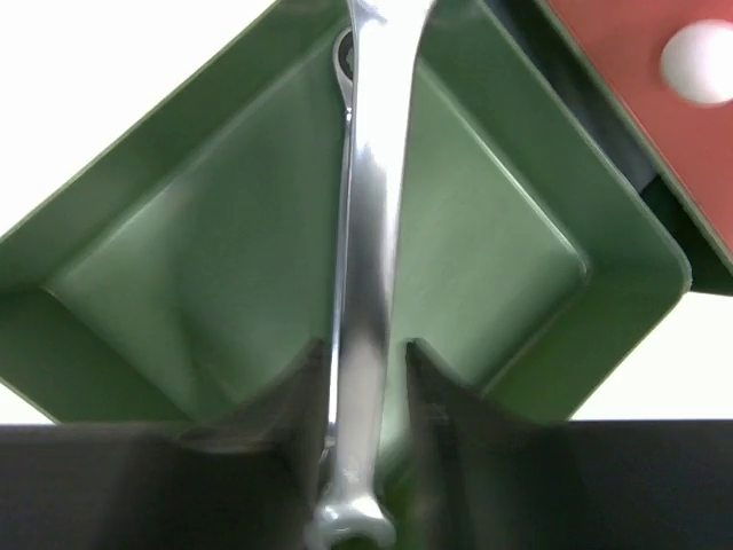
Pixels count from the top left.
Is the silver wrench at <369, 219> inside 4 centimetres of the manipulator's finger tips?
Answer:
No
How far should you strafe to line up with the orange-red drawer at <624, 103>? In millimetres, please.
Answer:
81 millimetres to the right
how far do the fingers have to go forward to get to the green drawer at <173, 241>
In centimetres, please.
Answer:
6.1 centimetres
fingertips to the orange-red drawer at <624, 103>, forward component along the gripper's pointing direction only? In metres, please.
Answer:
0.050 metres
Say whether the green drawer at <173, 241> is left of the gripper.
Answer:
Yes
